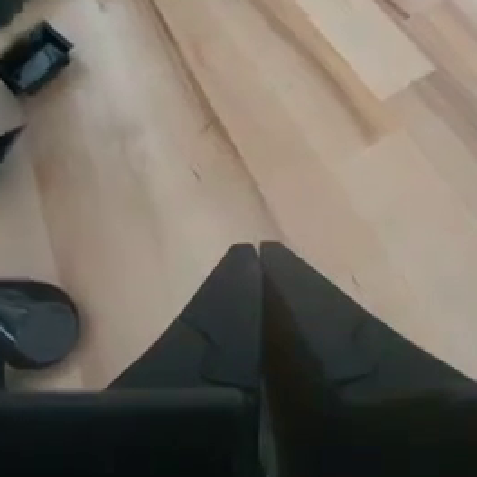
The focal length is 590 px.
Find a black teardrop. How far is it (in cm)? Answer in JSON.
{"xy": [24, 315], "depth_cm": 34.8}
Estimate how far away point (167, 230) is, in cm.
36.6
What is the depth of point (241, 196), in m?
0.36
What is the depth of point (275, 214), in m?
0.35
